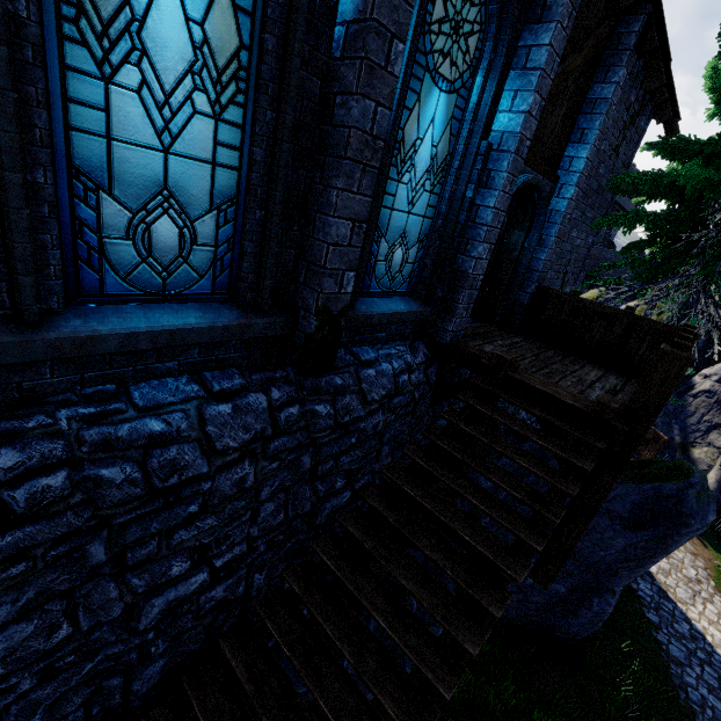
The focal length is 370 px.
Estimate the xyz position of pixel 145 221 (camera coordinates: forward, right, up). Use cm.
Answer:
(280, -162, 104)

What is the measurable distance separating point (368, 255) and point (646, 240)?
9283mm

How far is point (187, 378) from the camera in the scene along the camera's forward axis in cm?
348

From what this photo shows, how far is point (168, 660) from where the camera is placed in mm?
3662

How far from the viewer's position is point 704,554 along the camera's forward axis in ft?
47.9

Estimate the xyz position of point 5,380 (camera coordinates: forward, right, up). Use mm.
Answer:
(2561, -2432, -140)

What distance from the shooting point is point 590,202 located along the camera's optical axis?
9.56m

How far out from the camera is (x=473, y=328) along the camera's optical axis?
7332 millimetres

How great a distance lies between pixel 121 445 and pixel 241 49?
123 inches

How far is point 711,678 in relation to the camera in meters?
10.4

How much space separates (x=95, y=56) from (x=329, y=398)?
338 cm

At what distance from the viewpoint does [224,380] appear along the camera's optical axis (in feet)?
12.0

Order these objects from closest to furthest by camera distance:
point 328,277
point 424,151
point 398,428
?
1. point 328,277
2. point 424,151
3. point 398,428

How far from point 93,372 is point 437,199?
453cm

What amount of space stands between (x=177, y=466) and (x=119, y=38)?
3.00 meters

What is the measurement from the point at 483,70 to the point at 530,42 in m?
0.81

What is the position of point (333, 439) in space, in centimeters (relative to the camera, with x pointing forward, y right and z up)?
(457, -34, -98)

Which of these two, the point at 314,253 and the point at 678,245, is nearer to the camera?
the point at 314,253

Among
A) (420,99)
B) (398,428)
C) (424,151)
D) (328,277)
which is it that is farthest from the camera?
(398,428)

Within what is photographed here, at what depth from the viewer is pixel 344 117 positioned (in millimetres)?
3174

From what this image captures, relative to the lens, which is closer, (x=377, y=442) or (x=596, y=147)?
(x=377, y=442)

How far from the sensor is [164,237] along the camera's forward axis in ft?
9.64

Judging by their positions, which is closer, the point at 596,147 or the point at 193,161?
the point at 193,161
